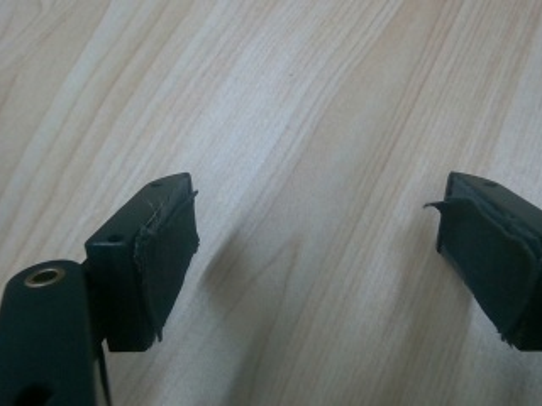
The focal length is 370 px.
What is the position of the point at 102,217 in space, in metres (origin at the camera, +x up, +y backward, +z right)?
(-0.005, -0.123, -0.055)

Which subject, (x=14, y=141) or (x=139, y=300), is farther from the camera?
(x=14, y=141)

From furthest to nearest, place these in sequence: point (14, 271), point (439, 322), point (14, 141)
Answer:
point (14, 141)
point (14, 271)
point (439, 322)

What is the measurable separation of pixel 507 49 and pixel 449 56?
0.020 metres

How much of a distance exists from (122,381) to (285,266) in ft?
0.180

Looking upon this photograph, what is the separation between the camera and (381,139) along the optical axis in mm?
118

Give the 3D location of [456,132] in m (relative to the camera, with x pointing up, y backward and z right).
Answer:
(0.023, -0.115, 0.060)

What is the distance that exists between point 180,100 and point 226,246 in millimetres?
59

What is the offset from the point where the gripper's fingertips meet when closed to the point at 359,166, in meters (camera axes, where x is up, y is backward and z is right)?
(0.014, -0.005, 0.012)

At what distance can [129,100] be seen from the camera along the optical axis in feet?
0.458

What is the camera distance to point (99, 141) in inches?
5.32

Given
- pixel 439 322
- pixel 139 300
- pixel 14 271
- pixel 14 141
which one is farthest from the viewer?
pixel 14 141

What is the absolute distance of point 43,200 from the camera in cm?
13.0

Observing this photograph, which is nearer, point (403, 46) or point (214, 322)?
point (214, 322)

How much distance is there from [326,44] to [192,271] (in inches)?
3.68

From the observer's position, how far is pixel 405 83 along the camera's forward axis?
0.124 m

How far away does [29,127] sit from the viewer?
0.143 metres

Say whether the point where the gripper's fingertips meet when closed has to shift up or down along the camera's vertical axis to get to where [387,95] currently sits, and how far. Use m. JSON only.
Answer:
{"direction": "up", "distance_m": 0.039}

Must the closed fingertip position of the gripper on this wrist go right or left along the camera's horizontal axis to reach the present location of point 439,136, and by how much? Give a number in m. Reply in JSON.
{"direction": "right", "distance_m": 0.038}

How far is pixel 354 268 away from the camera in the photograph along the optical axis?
105 millimetres

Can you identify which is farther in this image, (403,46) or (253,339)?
(403,46)

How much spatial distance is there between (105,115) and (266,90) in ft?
0.198

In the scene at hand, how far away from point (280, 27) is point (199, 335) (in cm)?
11.4

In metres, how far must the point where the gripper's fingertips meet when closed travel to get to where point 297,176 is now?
0.015

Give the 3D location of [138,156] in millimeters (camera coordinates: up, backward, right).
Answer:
(16, -130, -46)

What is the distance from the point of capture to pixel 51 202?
0.422 ft

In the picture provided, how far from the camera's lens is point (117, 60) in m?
0.149
